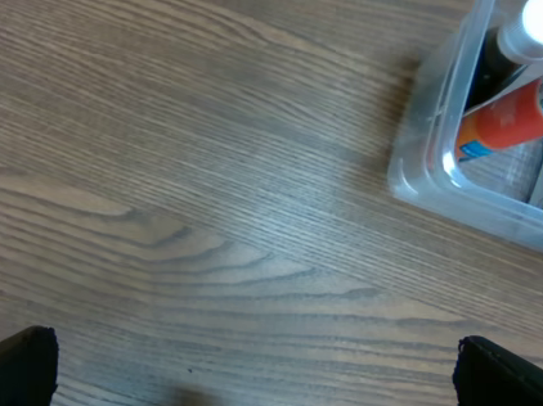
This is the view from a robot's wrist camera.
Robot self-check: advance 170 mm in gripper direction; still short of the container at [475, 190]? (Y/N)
N
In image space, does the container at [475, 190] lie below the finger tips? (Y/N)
N
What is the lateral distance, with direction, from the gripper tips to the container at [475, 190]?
11 cm right
